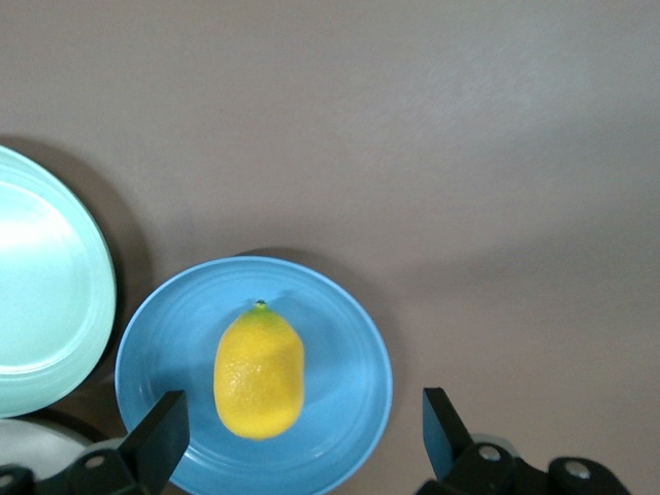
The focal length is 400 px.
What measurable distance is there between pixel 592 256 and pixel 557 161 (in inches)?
3.01

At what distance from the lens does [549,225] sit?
289 mm

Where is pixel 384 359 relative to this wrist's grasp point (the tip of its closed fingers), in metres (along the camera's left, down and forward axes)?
(-0.047, 0.017, 0.113)

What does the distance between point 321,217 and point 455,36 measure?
0.15 meters

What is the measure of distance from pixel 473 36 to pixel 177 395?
0.902ft

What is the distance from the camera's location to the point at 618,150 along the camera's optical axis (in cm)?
27.9

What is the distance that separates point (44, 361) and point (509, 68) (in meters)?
0.39

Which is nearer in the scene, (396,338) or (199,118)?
(199,118)

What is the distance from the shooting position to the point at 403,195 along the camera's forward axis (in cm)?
28.4

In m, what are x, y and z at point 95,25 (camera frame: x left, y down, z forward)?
(0.157, -0.148, 0.262)

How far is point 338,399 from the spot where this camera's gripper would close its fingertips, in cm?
14.6

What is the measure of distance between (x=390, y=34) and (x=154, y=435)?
26.4 centimetres

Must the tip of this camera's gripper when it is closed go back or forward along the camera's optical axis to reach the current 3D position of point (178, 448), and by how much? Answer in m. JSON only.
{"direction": "back", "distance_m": 0.024}

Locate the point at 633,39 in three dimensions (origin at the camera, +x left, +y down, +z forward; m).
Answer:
(-0.202, -0.141, 0.266)

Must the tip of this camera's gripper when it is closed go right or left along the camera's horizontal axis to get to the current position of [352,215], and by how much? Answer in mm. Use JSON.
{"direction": "right", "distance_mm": 25}

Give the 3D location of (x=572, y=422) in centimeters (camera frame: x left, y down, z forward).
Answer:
(-19.4, 14.0, 31.8)

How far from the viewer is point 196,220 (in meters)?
0.29

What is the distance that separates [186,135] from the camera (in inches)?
10.83

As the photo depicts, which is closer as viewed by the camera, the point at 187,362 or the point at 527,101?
the point at 527,101

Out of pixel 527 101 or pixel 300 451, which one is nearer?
pixel 527 101

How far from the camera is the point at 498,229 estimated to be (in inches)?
11.39

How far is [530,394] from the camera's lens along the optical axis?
0.31 m

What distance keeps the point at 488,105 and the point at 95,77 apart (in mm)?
268

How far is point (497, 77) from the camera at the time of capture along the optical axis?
0.886ft

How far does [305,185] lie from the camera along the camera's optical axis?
0.28 meters
